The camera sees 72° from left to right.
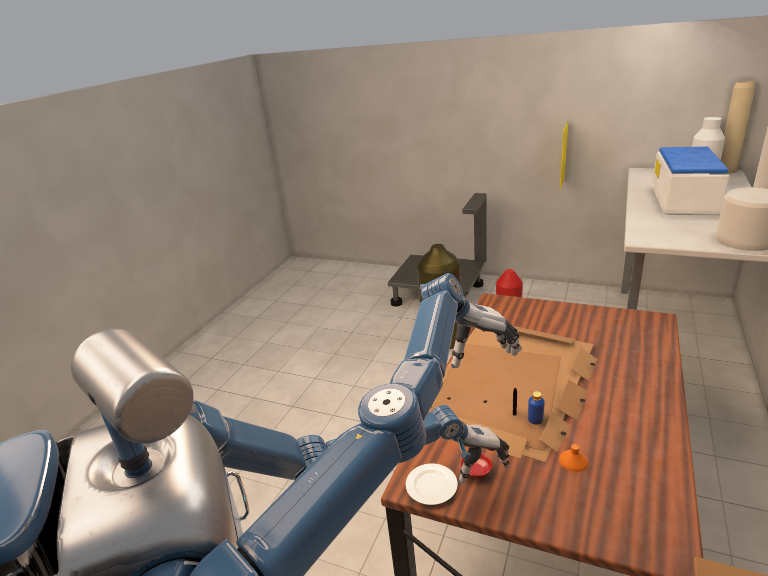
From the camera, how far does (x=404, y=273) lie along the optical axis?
448.8cm

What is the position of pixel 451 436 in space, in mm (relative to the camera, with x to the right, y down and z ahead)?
(206, 452, 1620)

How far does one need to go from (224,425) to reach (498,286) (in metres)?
2.704

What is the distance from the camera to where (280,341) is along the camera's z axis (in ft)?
13.587

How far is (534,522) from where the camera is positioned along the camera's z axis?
168.8cm

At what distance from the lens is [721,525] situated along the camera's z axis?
2.423 meters

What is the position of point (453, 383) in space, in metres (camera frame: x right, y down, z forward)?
(0.301, 0.414, 2.303)

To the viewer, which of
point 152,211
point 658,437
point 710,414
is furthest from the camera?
point 152,211

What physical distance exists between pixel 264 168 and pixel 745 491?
430.4 cm

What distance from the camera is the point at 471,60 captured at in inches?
157.61

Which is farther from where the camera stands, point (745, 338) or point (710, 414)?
point (745, 338)

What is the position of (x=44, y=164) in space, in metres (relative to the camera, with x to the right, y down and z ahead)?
(-1.960, -0.713, 3.071)

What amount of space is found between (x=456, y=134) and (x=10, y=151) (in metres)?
3.020

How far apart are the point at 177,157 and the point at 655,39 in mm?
3438

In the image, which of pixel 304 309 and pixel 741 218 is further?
pixel 304 309

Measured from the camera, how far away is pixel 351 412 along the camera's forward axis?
10.946 feet

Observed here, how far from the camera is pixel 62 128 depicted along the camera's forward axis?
314.7 cm

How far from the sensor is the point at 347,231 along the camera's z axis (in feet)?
16.950

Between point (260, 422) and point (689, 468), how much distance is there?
237.9 centimetres

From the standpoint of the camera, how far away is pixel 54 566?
2.587 ft

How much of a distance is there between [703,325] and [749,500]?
1578mm

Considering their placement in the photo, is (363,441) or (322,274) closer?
(363,441)

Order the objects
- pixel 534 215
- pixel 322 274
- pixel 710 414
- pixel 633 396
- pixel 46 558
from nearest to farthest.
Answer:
pixel 46 558 → pixel 633 396 → pixel 710 414 → pixel 534 215 → pixel 322 274
